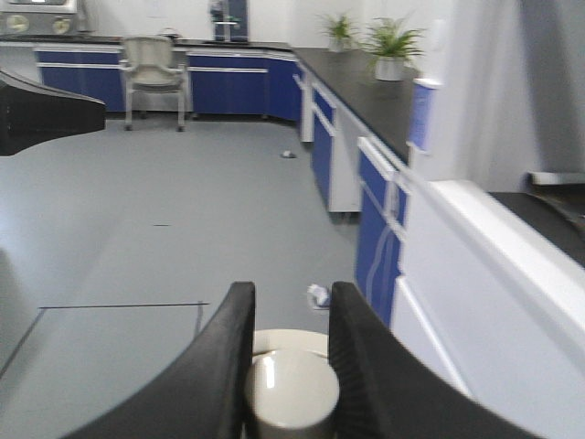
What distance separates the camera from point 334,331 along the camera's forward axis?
0.10m

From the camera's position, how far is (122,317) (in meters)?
1.72

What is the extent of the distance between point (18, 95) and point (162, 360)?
1.38 meters

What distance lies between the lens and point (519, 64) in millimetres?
665

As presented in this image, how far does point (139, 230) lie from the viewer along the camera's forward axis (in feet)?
7.87

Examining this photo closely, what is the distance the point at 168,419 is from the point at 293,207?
2674mm

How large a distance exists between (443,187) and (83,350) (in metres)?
1.38

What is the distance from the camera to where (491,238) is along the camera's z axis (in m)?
0.56

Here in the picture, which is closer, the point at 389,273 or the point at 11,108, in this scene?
the point at 11,108

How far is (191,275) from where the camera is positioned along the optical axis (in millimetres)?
2009

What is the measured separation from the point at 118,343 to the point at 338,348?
5.565 feet

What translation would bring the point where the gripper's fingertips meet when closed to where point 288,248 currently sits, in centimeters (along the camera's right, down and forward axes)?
(-2.2, 18.6, 214.4)

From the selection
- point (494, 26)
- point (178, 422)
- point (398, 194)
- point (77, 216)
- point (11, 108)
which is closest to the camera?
point (178, 422)

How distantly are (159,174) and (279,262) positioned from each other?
1.45m

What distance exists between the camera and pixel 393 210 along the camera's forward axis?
4.362 ft

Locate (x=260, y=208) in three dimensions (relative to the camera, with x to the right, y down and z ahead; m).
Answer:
(-0.191, 0.016, 2.710)

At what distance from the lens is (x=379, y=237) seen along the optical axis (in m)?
1.49

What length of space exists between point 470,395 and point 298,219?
194.5cm

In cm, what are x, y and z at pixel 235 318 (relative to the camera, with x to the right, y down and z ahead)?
(-1.2, 2.4, 9.7)

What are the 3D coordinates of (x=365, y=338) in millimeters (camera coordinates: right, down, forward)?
(14, 26, 86)

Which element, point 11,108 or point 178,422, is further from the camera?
point 11,108

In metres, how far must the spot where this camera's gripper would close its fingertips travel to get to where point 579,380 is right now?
0.42

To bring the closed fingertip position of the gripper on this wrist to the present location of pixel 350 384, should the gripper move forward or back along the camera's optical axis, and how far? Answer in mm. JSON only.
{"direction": "back", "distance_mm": 48}

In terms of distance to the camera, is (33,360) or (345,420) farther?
(33,360)

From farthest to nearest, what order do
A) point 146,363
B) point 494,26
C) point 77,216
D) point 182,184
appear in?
point 182,184 → point 77,216 → point 146,363 → point 494,26

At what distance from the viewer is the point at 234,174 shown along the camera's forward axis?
324.1 centimetres

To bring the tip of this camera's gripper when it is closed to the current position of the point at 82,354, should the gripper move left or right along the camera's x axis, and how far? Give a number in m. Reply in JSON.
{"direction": "left", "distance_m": 0.712}
